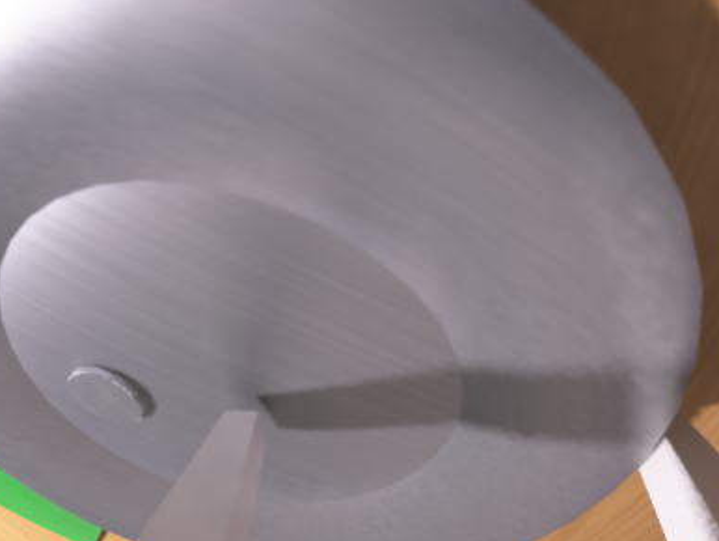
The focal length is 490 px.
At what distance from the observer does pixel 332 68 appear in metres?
0.04

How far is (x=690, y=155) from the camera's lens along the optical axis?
0.06 m

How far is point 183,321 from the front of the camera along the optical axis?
8.1 centimetres

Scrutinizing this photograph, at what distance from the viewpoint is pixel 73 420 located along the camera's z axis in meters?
0.11

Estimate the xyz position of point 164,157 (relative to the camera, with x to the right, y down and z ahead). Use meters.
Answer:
(-0.025, -0.014, 0.058)

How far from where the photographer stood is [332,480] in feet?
0.37

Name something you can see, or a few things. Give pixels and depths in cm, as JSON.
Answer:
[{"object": "coin", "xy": [107, 394], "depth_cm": 9.5}, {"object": "plate", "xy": [278, 226], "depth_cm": 6.7}, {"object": "tile", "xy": [23, 499], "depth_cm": 16.8}]

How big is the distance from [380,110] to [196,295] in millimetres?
45

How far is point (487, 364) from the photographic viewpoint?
79mm

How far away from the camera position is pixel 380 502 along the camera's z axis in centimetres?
11.7

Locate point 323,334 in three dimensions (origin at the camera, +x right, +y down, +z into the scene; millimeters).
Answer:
(-6, 10, 80)

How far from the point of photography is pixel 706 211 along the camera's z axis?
6.5cm
